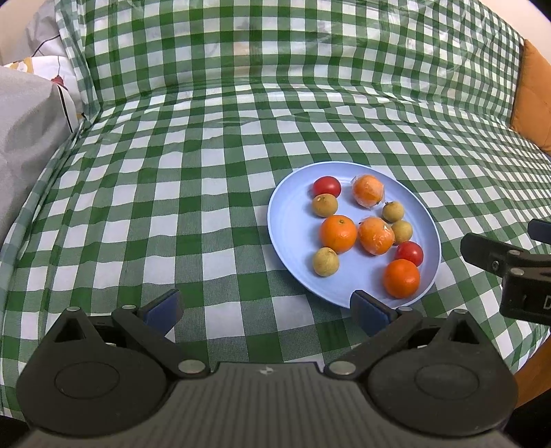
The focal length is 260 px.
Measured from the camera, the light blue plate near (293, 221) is 278 millimetres away.
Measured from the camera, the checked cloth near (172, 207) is 293 millimetres away.
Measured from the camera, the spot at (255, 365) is 61 millimetres away.
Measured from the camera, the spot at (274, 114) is 423 millimetres away.
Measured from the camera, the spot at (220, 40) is 423 millimetres away.
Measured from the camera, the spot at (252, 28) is 415 millimetres away.
